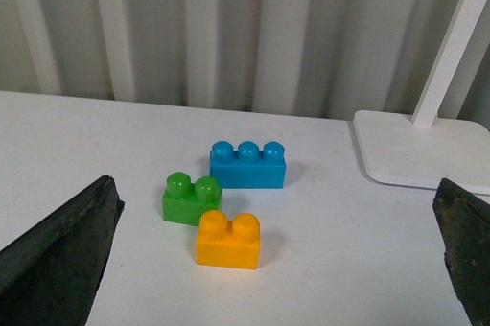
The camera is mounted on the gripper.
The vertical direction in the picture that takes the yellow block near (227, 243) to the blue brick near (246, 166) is up.
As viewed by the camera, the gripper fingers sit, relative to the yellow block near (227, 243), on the right.
